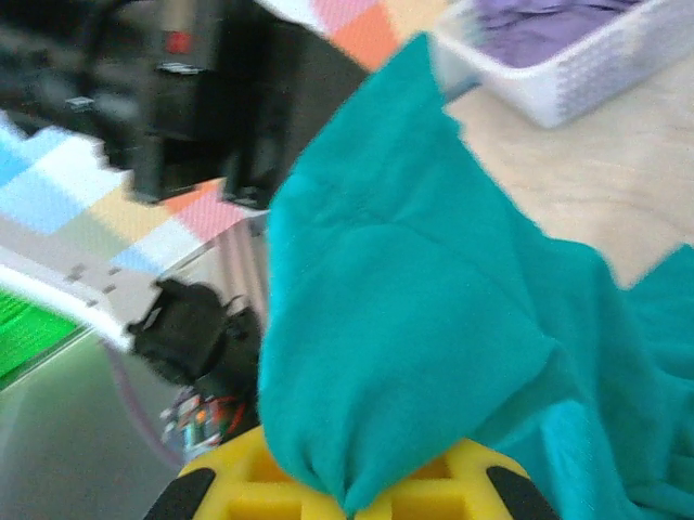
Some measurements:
quick check: pixel 308,455 or the basket at 564,76 closer to cam? Tell me briefly.
The nearer one is pixel 308,455.
Give the depth of pixel 58,146 relative to the camera. Round it. Tell me briefly.
The depth is 57 cm.
What's the camera depth reading for the t-shirt at 390,358? Round it. Tell me briefly.
6 cm or so.
Taking 100 cm as the threshold, is pixel 583,105 beyond it from the camera? Answer yes or no.
No
Could you estimate how far pixel 568,137 is from the camera? Round it. Tell me briefly.
Approximately 47 cm.
